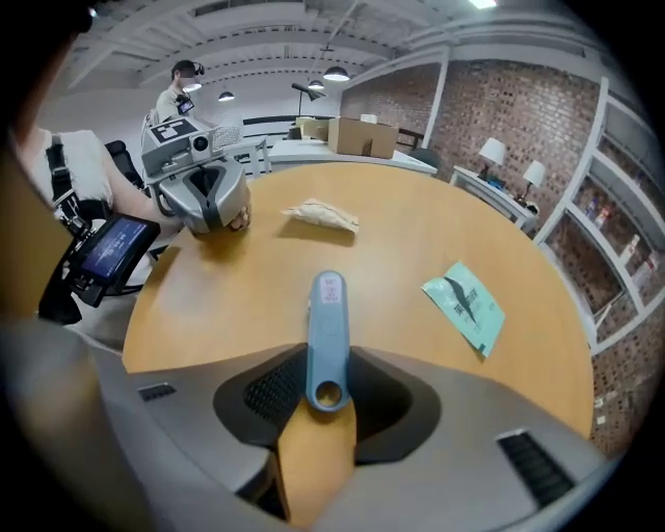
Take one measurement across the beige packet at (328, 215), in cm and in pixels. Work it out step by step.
True size ~ 8.9 cm
Endpoints: (294, 206), (359, 224)
Apparent size = sqrt((359 - 294)**2 + (224 - 206)**2) = 67 px
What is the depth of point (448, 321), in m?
0.131
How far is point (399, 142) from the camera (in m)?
2.258
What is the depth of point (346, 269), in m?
0.166
